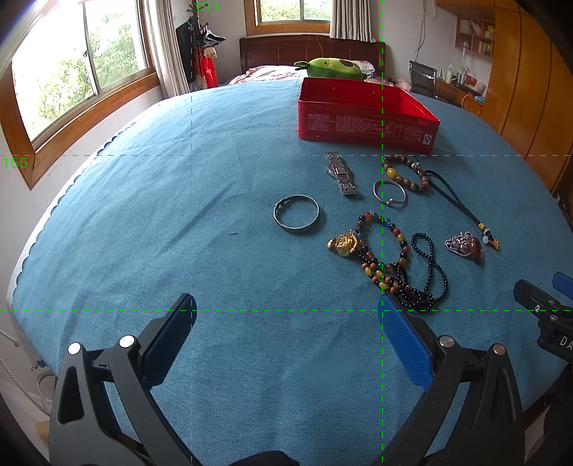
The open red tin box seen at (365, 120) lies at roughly 0.30 metres from the camera.
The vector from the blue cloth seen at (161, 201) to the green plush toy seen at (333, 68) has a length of 0.63 metres.
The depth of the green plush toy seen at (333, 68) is 0.53 metres.
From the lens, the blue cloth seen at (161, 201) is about 0.26 metres away.
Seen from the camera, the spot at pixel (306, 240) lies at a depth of 0.22 metres.
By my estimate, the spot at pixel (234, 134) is 0.37 metres from the camera.
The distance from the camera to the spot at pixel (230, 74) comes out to 2.17 metres.
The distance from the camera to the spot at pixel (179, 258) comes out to 0.21 metres.
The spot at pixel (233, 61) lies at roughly 2.05 metres from the camera.
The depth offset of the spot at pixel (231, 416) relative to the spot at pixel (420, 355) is 0.06 metres.
